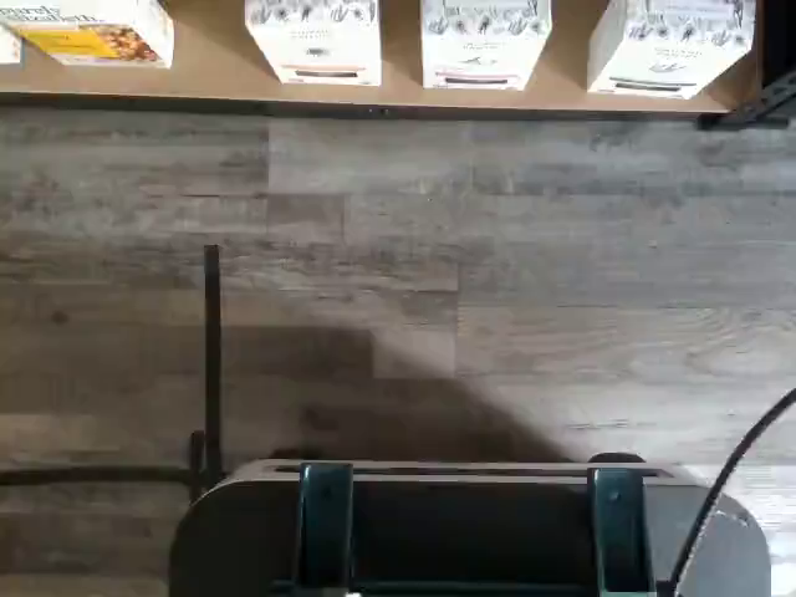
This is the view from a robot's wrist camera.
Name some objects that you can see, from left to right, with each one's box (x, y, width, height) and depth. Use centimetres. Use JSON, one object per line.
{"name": "yellow and white box", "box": [0, 0, 174, 68], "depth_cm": 80.3}
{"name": "white box", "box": [245, 0, 137, 86], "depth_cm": 75.8}
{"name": "white box", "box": [422, 0, 130, 90], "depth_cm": 72.9}
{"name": "white box", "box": [587, 0, 168, 98], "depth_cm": 71.9}

